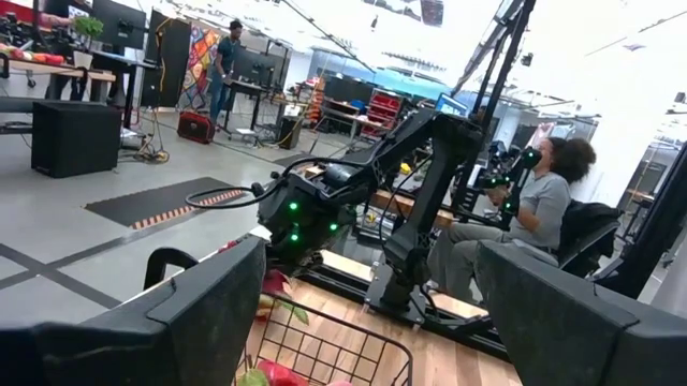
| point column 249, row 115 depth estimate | 18.0 feet. |
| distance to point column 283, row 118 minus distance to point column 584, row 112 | 3.1 feet. |
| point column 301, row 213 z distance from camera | 1.6 feet. |
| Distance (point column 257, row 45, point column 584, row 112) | 14.9 feet. |
